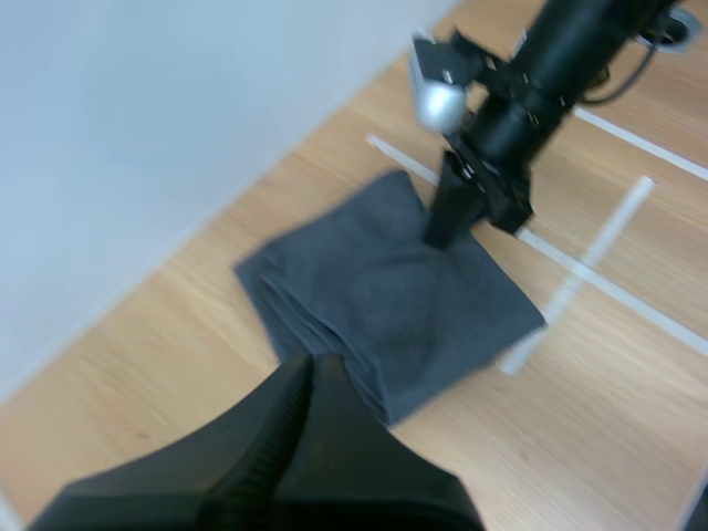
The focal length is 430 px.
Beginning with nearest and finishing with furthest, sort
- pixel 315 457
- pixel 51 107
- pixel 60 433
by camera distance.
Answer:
pixel 315 457, pixel 51 107, pixel 60 433

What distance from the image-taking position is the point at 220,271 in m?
0.40

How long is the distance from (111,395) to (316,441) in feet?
1.17

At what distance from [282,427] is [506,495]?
0.29m

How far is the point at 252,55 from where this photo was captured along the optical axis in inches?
13.67

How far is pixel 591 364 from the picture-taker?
340 millimetres

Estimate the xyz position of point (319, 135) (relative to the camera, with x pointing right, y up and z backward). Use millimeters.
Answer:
(-46, 138, -464)

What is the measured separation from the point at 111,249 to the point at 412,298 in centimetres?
25.1

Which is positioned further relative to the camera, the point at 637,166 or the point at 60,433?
the point at 637,166

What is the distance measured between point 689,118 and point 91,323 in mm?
617

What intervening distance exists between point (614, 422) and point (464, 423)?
0.11 metres

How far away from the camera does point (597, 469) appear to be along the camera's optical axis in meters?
0.31

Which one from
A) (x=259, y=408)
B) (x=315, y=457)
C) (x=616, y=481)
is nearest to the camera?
(x=315, y=457)

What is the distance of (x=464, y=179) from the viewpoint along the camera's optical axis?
0.31 meters

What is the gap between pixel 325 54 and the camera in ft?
1.36

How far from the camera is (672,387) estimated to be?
32.8cm

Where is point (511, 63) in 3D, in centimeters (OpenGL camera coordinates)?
(9.7, 12.9, -27.5)

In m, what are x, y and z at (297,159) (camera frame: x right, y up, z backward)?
(-0.068, 0.108, -0.452)

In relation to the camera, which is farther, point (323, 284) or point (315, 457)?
point (323, 284)

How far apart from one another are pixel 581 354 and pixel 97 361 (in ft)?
1.33

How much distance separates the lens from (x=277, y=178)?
1.451 ft

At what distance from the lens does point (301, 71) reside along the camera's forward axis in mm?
402

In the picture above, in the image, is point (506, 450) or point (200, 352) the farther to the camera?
point (200, 352)
